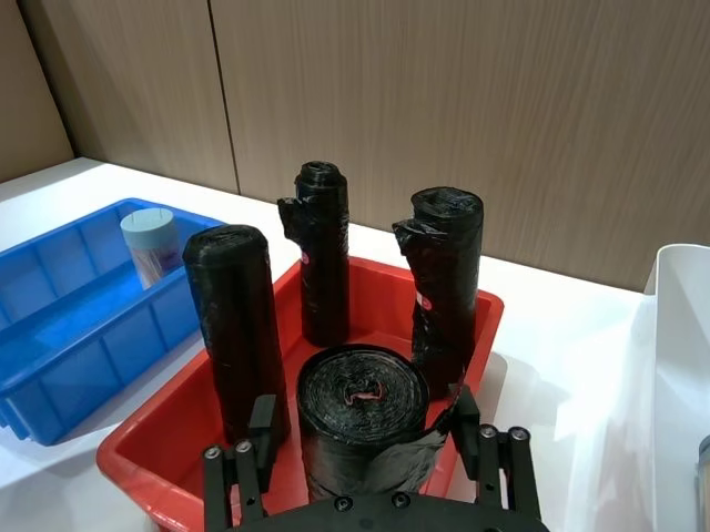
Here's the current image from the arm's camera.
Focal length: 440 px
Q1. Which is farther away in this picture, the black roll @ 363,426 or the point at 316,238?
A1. The point at 316,238.

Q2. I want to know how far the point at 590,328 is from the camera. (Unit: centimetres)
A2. Approx. 42.2 cm.

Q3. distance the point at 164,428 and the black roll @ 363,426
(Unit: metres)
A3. Approx. 0.177 m.

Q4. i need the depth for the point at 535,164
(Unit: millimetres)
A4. Approx. 454 mm.

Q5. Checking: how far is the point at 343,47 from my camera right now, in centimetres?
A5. Approx. 48.6 cm.

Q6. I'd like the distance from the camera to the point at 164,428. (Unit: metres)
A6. Approx. 0.263 m.

